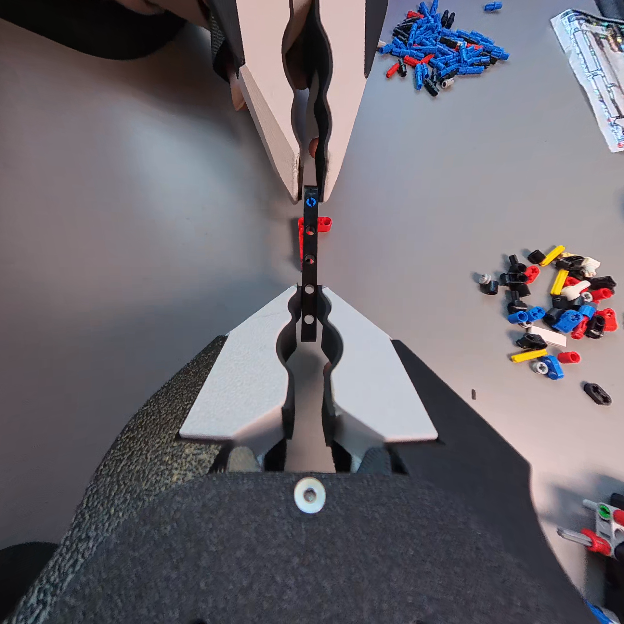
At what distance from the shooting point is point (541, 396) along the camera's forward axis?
0.553 ft

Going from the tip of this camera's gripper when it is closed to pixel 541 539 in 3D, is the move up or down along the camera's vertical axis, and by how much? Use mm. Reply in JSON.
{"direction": "down", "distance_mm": 56}

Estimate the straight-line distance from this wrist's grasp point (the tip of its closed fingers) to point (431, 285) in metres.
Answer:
0.09

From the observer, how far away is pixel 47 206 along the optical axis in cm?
17.9

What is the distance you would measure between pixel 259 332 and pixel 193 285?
3.84 inches

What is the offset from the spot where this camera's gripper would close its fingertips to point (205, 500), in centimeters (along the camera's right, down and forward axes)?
(-2.0, 4.9, -10.4)

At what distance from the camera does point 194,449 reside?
0.199 ft

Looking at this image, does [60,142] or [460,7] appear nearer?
[60,142]

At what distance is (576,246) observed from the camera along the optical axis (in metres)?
0.20

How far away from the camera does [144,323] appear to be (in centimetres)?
16.3

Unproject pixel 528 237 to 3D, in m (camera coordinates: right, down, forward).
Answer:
(0.164, -0.056, 0.198)

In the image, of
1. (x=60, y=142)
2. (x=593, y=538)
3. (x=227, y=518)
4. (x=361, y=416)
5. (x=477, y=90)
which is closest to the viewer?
(x=227, y=518)

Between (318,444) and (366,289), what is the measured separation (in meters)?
0.10

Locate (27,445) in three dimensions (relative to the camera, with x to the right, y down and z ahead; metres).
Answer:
(-0.155, 0.073, 0.143)

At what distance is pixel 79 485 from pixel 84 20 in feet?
1.08

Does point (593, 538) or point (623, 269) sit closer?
point (593, 538)

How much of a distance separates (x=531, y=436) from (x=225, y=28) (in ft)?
0.89

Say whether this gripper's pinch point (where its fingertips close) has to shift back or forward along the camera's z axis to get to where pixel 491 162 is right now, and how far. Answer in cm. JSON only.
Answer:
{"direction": "forward", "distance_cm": 6.1}

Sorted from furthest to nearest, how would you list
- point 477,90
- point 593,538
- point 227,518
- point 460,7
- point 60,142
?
1. point 460,7
2. point 477,90
3. point 60,142
4. point 593,538
5. point 227,518

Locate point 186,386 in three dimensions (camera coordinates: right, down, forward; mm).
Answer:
(-37, 22, 76)

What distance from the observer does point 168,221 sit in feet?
0.60

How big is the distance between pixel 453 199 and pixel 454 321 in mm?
98

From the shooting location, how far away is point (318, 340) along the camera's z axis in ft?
0.55

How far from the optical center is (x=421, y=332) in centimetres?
17.4

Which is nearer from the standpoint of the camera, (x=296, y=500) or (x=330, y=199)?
(x=296, y=500)

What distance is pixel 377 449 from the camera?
0.06 m

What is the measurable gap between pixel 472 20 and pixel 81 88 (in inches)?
14.21
